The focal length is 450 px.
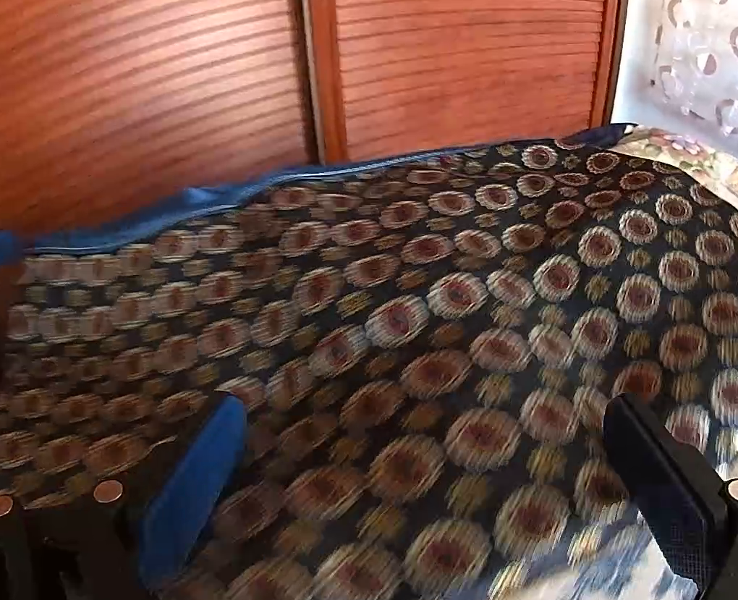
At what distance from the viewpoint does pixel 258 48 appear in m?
0.532

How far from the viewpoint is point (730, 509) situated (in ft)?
0.183

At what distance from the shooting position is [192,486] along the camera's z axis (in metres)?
0.089

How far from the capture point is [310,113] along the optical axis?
2.088ft

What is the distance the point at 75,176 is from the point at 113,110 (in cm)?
10.5

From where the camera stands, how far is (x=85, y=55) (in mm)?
416

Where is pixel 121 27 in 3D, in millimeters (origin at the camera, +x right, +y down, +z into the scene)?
(-327, -329, 422)

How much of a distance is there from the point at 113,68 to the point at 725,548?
2.151ft

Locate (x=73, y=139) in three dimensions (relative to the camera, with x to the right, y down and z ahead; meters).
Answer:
(-0.404, -0.201, 0.473)

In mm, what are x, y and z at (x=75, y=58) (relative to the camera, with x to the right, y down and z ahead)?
(-383, -287, 410)

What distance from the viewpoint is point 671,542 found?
0.067 m

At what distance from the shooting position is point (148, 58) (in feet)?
1.538

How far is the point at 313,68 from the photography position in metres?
0.586

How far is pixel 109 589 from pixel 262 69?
0.632 m

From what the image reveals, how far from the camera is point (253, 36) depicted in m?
0.518
